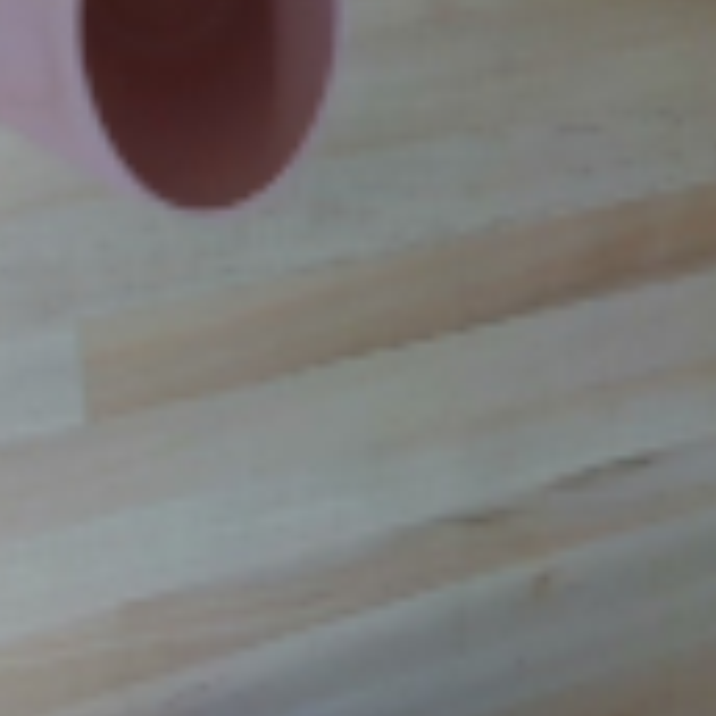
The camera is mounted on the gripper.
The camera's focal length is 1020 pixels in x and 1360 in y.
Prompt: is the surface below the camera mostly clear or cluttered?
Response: It's mostly clear, with just one object at the top left.

Prompt: Now find how far the pink mug @ (x=179, y=29) is from the point at (x=362, y=428).
Response: About 16 centimetres, straight-line.

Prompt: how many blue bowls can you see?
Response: None, no blue bowl in view

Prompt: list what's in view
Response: A pink cup-like object with a dark reddish inside, partly cut off, and a light wooden surface.

